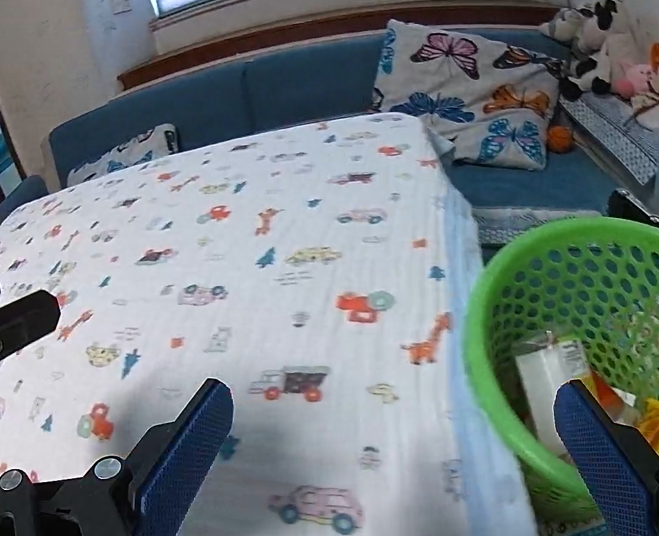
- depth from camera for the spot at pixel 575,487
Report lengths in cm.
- About 16.3 cm from the camera.
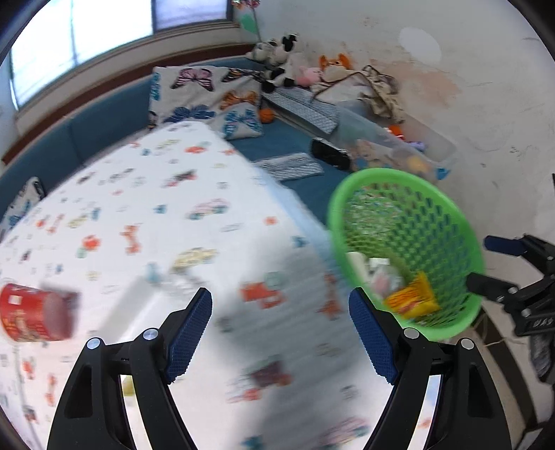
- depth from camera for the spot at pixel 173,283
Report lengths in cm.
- About 19.8 cm from the camera.
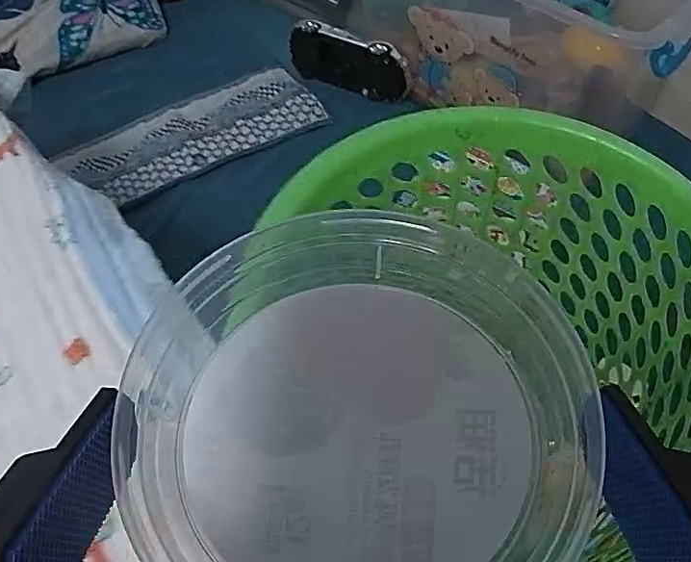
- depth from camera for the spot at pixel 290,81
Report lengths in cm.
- About 83.8 cm from the camera.
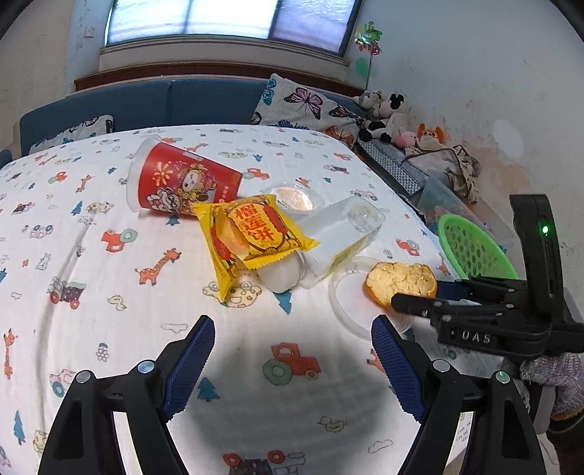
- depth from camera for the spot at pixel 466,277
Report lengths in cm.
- About 29.3 cm from the camera.
